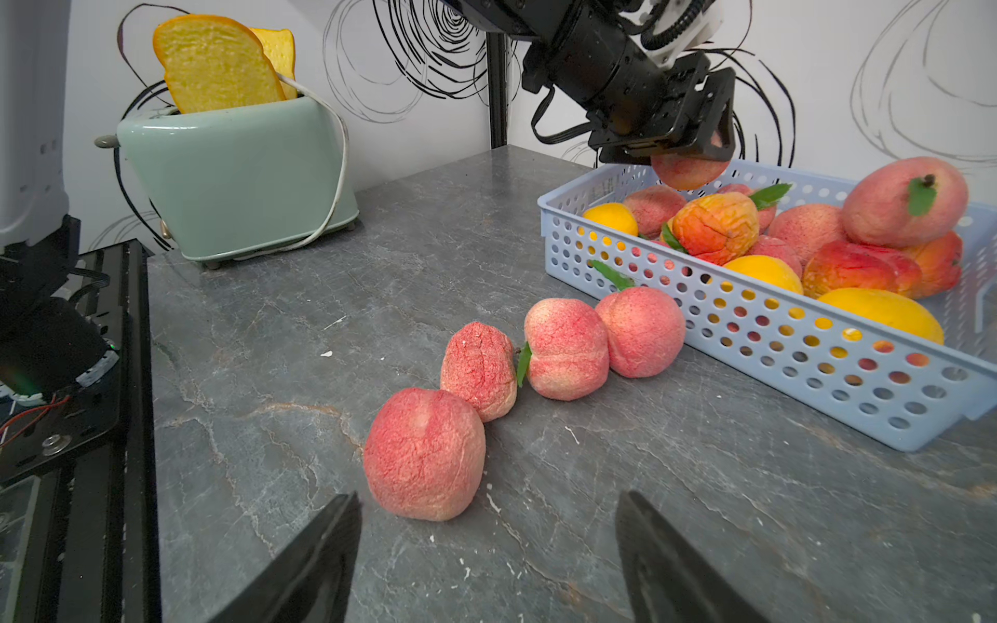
- To make the centring error on the basket at pixel (891, 383) worse, should the camera be rotated right or left?
= left
- If the image were mirrored left to right before planning, on which side, left or right, would the basket at pixel (891, 383) appear?
= left
